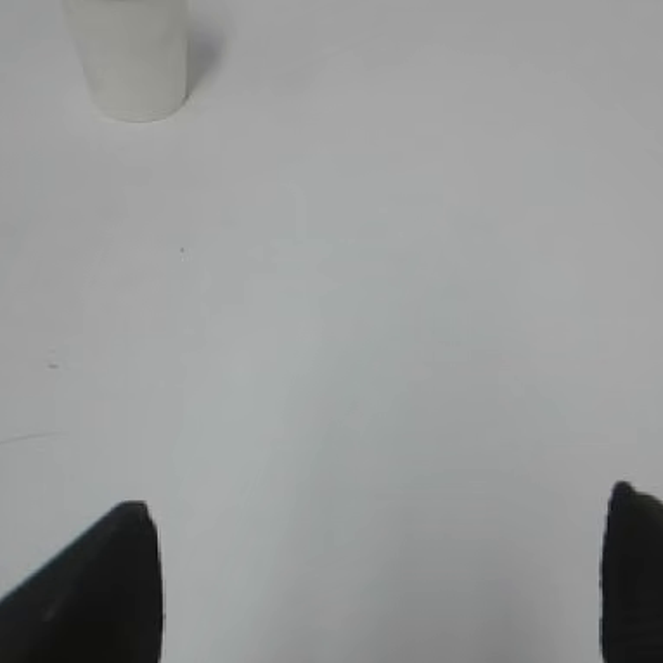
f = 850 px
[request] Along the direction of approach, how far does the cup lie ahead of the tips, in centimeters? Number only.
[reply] 37.0
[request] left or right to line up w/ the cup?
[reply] left
